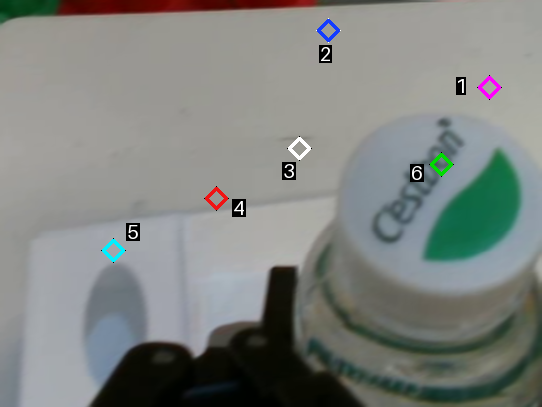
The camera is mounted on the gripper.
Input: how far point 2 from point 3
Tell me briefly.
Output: I get 14.8 cm.
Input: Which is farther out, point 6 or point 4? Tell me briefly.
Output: Farther: point 4
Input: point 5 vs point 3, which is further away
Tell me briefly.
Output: point 3
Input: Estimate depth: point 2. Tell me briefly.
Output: Looks like 74.3 cm.
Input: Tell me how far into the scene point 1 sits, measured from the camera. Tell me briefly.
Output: 68.5 cm.
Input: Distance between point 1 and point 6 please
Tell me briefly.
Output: About 57.9 cm apart.
